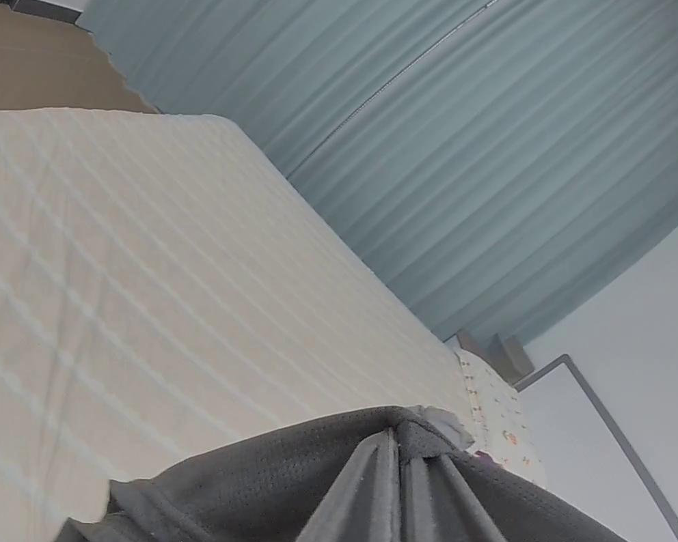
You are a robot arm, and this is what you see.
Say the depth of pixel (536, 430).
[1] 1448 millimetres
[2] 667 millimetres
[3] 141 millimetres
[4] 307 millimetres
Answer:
1
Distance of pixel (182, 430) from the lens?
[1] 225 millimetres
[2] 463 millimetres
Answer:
2
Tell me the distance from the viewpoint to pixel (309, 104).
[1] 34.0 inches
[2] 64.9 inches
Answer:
2
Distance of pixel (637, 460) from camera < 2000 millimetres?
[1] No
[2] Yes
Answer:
2
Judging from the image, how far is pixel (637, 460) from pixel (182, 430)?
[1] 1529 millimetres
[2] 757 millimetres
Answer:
1
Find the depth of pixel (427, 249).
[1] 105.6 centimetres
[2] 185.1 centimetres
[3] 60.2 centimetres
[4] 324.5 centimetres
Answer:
2
